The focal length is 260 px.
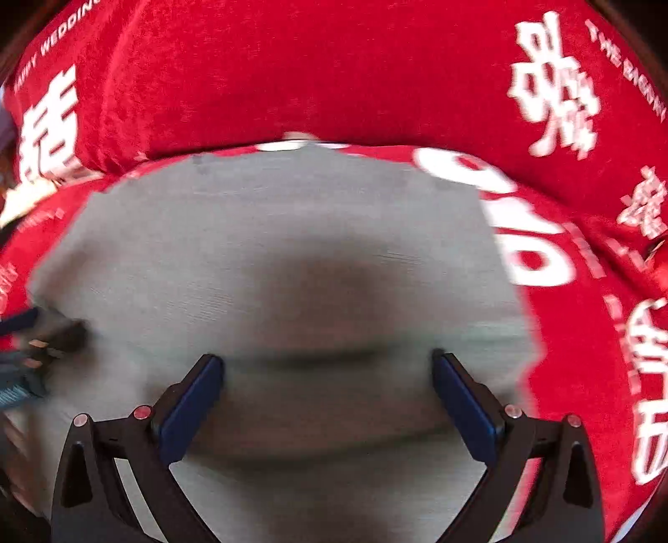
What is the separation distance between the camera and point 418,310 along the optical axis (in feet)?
0.48

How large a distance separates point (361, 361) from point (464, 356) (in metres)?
0.06

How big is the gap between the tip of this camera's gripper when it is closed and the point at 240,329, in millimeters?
53

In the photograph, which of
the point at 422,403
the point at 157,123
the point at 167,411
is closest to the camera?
the point at 167,411

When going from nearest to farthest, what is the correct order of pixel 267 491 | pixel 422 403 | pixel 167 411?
pixel 167 411, pixel 267 491, pixel 422 403

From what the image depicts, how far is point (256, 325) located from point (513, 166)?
0.31 m

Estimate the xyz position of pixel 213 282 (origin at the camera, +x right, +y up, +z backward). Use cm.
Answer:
(-7.5, 0.1, -15.7)

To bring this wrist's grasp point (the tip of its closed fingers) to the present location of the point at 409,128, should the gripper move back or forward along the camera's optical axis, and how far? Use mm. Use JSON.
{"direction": "forward", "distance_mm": 82}

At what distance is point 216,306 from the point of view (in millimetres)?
147

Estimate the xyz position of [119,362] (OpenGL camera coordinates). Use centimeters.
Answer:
(-13.6, -5.1, -12.1)

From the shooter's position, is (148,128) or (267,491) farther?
(148,128)

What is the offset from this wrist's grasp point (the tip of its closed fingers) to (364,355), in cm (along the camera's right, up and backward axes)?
(1.8, 0.0, -0.3)

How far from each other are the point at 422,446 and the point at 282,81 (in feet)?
0.97

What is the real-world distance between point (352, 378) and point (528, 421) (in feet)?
0.29

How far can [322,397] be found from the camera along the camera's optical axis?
120mm

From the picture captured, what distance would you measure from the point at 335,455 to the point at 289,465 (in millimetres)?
23

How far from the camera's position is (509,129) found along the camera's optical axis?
0.18m

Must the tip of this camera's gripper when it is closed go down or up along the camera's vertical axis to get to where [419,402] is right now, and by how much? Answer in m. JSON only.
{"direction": "down", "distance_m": 0.024}

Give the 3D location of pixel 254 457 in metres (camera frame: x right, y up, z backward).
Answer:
(-0.036, -0.084, -0.102)

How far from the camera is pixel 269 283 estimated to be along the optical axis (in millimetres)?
157

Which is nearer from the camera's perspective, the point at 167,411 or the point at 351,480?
the point at 167,411

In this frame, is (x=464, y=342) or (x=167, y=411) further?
(x=464, y=342)

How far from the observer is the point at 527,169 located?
211mm

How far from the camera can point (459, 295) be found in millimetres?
152

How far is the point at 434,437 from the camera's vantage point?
0.350 feet

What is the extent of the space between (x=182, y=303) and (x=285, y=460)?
0.11m

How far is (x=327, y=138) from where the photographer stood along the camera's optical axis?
0.23m
